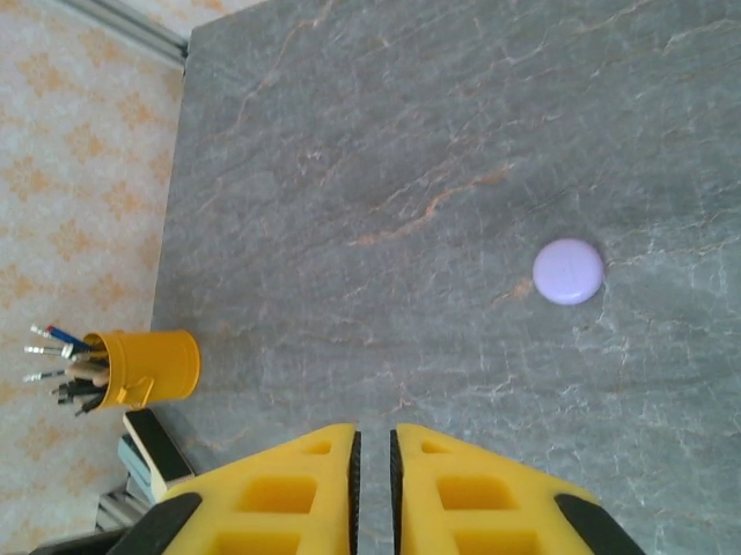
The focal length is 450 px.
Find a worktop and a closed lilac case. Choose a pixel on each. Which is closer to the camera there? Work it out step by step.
Worktop: pixel (405, 139), depth ≈ 44.5 cm
Closed lilac case: pixel (569, 272), depth ≈ 32.9 cm
Comparison: 32.9 < 44.5
Closer to the camera: closed lilac case
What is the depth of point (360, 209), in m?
0.468
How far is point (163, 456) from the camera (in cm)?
58.3
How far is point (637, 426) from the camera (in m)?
0.313
